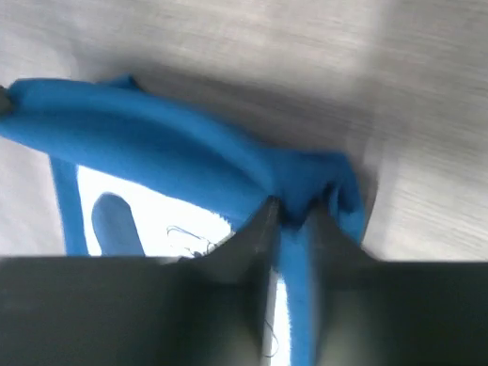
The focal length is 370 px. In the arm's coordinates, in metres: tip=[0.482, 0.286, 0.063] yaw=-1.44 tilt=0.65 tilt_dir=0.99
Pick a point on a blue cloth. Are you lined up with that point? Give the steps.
Blue cloth: pixel (122, 132)
Where the gripper would land if lowered straight down: (291, 200)
Error right in the picture ≈ -0.095 m
Error up in the picture ≈ 0.011 m
Picture right, in the arm's axes = (cos(yaw), sin(yaw)) = (cos(-1.44), sin(-1.44)) = (0.130, -0.991)
Picture up, in the arm's axes = (-sin(yaw), cos(yaw)) = (0.991, 0.130)
Move = error right × picture right + error up × picture up = -0.095 × (0.130, -0.991) + 0.011 × (0.991, 0.130) = (-0.001, 0.096) m
New position = tip + move = (0.482, 0.286) + (-0.001, 0.096) = (0.481, 0.382) m
Length of the move = √((-0.001)² + 0.096²) = 0.096 m
Lined up (within 0.02 m)? 0.096 ≥ 0.02, so no
